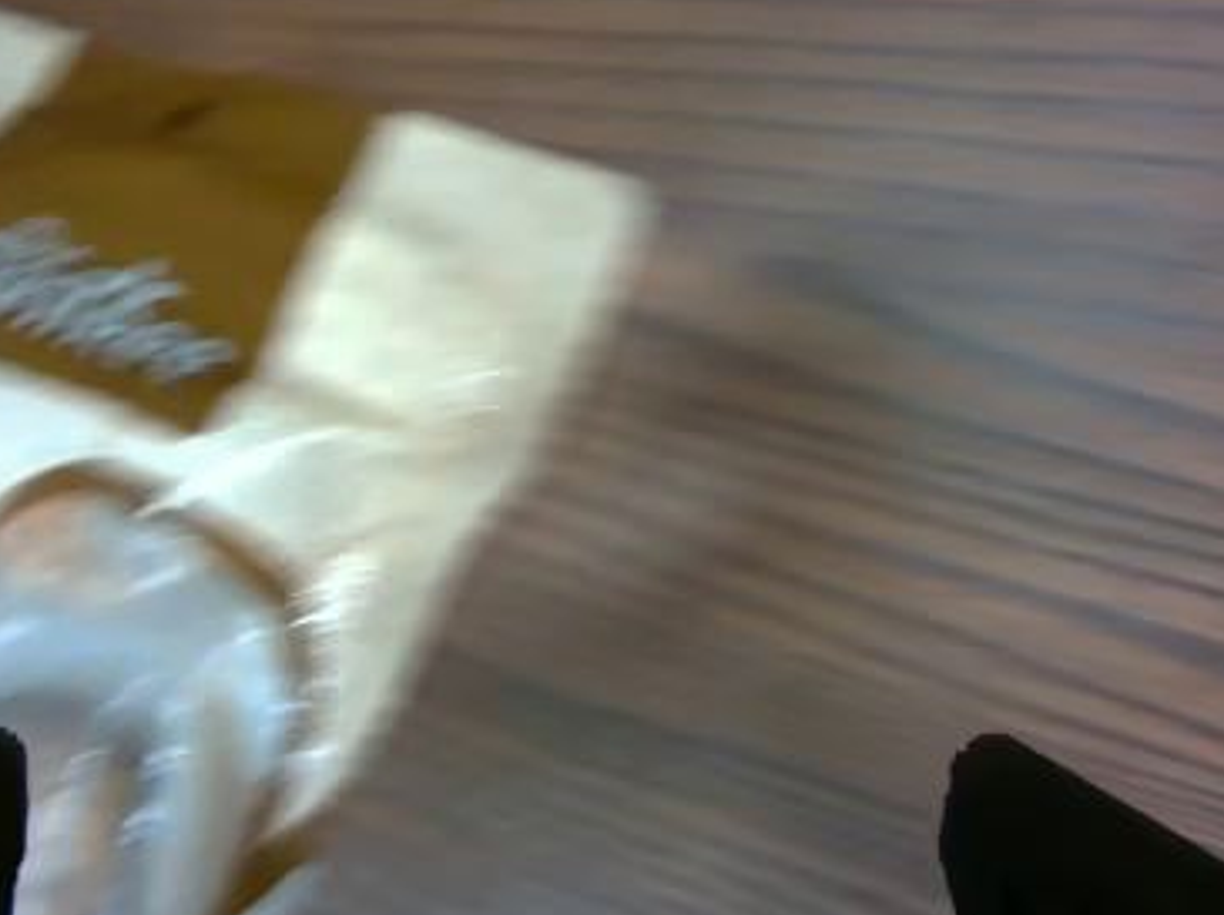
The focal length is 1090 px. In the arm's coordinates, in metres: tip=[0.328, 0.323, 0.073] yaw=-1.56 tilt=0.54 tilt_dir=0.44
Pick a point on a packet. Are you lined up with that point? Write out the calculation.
Packet: pixel (199, 306)
Where the gripper would land: (611, 638)
Gap right in the image ~ -0.061 m
Gap up in the image ~ 0.052 m
Image right, in the arm's axes = (cos(yaw), sin(yaw)) = (cos(-1.56), sin(-1.56)) = (0.011, -1.000)
Image up, in the arm's axes = (-sin(yaw), cos(yaw)) = (1.000, 0.011)
Move = gap right * image right + gap up * image up = -0.061 * (0.011, -1.000) + 0.052 * (1.000, 0.011) = (0.051, 0.062) m
Goal = tip + move = (0.328, 0.323) + (0.051, 0.062) = (0.379, 0.385) m
Distance to move = sqrt(0.051**2 + 0.062**2) = 0.080 m
Lined up (within 0.02 m)? 0.080 >= 0.02, so no
